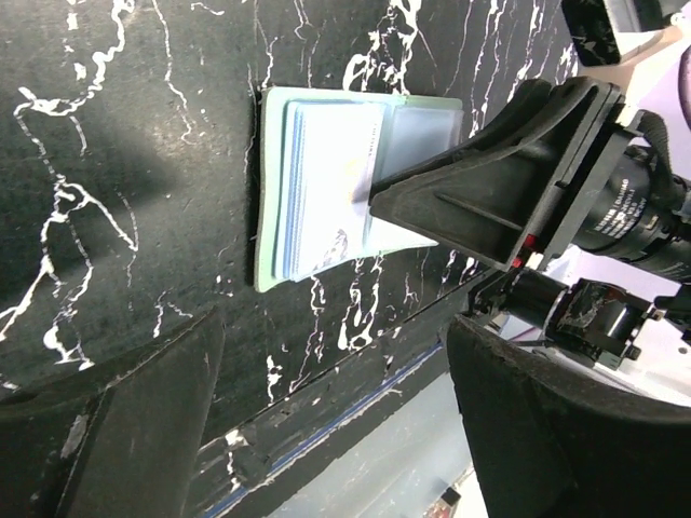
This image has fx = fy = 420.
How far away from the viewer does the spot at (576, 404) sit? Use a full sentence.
The estimated depth of the spot at (576, 404) from the camera is 6.5 cm.

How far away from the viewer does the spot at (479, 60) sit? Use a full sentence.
The estimated depth of the spot at (479, 60) from the camera is 29.7 cm.

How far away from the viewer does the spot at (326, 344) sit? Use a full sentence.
The estimated depth of the spot at (326, 344) from the camera is 30.6 cm.

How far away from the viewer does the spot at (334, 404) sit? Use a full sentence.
The estimated depth of the spot at (334, 404) from the camera is 35.3 cm.

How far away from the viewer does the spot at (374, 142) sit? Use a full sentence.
The estimated depth of the spot at (374, 142) from the camera is 23.7 cm.

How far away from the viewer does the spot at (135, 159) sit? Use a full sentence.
The estimated depth of the spot at (135, 159) from the camera is 16.2 cm.

